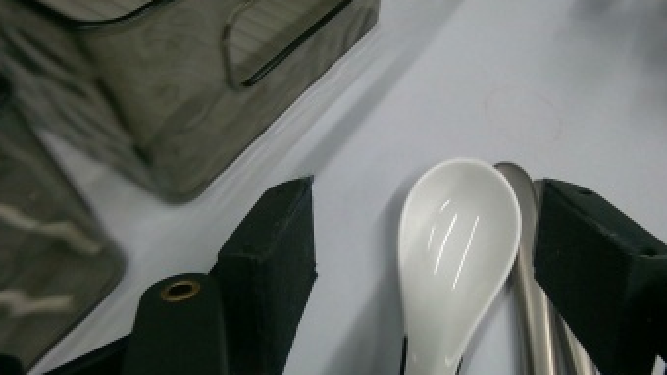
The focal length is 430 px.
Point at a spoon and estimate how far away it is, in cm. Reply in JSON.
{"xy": [461, 216], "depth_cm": 16.6}
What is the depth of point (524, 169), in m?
0.19
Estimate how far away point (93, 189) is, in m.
0.15
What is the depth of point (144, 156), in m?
0.13
